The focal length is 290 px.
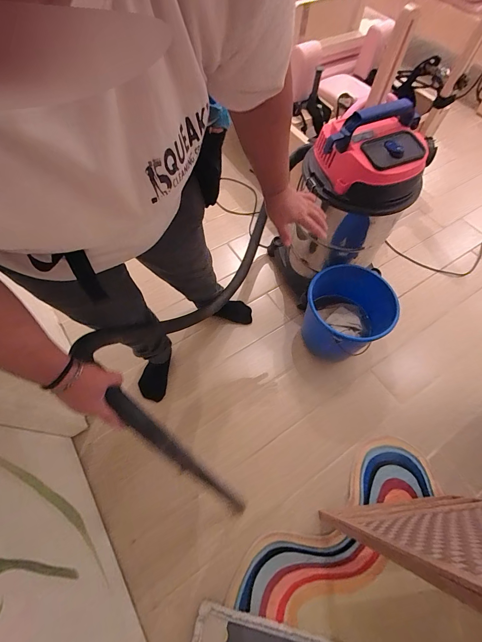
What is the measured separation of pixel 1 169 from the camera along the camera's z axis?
0.608 ft

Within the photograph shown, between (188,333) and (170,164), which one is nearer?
(170,164)

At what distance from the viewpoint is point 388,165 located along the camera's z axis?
2.281 ft

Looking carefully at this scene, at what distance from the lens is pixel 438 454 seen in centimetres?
94.2

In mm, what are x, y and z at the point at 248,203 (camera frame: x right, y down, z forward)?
(37, -587, 1447)

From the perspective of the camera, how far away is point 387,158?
69.6 centimetres

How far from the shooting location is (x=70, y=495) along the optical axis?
72.9 cm

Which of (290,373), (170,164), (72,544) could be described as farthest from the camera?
(290,373)

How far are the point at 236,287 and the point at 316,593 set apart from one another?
918 millimetres

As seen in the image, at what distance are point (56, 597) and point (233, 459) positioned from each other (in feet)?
1.64

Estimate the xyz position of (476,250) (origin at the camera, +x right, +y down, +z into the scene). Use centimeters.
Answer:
(107.1, -32.2, 132.1)

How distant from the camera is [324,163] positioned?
0.77 m

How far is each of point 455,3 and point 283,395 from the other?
2.50 meters

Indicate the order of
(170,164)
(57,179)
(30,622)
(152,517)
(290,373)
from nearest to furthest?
1. (57,179)
2. (170,164)
3. (30,622)
4. (152,517)
5. (290,373)

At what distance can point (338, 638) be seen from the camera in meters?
0.72

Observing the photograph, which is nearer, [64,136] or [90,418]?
[64,136]

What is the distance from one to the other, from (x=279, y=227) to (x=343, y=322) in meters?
0.58

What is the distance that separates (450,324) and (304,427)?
0.77 metres

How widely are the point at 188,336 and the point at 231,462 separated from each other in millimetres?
450

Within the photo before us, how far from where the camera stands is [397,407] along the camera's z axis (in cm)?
99.8

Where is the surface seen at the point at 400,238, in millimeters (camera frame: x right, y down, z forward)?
(726, -377, 1316)

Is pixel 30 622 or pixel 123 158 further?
pixel 30 622

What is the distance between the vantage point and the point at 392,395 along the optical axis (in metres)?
1.02
